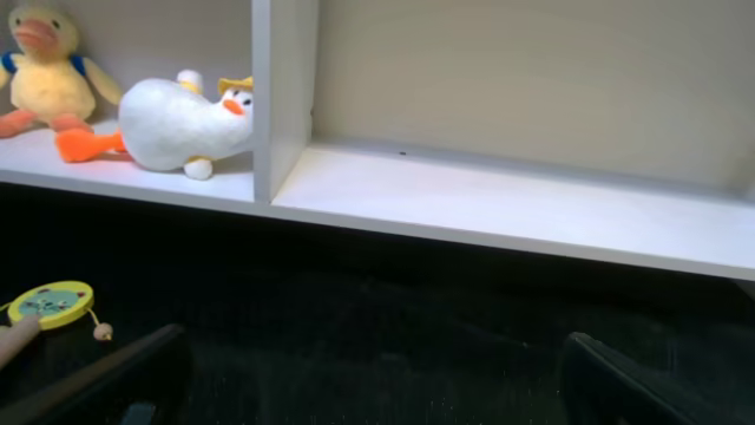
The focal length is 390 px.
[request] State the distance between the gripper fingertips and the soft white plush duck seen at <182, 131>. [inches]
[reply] I estimate 11.0 inches.
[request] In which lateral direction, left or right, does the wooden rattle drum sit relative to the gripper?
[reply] Should be left.
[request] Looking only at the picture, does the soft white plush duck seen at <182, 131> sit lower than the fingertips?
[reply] No.
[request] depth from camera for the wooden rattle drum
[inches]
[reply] I'd estimate 11.5 inches.
